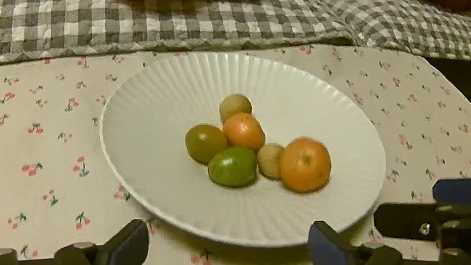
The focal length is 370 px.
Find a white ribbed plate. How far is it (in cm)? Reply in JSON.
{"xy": [144, 105], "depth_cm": 28.7}
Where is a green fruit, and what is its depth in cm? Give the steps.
Pixel: (233, 167)
Edge pixels: (207, 167), (257, 167)
Size in pixels = 257 − 207 = 50 px
True size ≈ 3.5 cm
Depth = focal length × true size / size in pixels = 370 × 3.5 / 50 = 25.9 cm
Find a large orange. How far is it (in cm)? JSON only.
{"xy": [305, 165], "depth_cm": 24.1}
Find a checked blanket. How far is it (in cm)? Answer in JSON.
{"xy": [35, 20], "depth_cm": 35.4}
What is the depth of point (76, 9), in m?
0.373
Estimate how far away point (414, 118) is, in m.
0.392
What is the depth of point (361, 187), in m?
0.242
